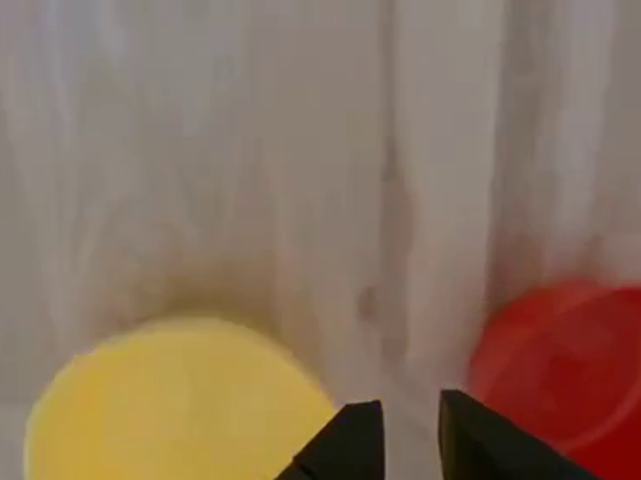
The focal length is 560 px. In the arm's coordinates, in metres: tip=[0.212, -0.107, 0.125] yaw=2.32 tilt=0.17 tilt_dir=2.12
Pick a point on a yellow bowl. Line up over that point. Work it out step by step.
Yellow bowl: pixel (178, 415)
Going straight down, the gripper lands at: (323, 242)
Gap right in the image ≈ -0.062 m
Gap up in the image ≈ -0.061 m
Image right, in the arm's axes = (cos(yaw), sin(yaw)) = (cos(2.32), sin(2.32)) = (-0.681, 0.732)
Image up, in the arm's axes = (-sin(yaw), cos(yaw)) = (-0.732, -0.681)
Move = gap right * image right + gap up * image up = -0.062 * (-0.681, 0.732) + (-0.061) * (-0.732, -0.681) = (0.087, -0.004) m
Goal = tip + move = (0.212, -0.107) + (0.087, -0.004) = (0.299, -0.111) m
Distance to move = sqrt(0.087^2 + (-0.004)^2) = 0.087 m
Lined up to begin with (within 0.02 m)? 0.087 >= 0.02, so no
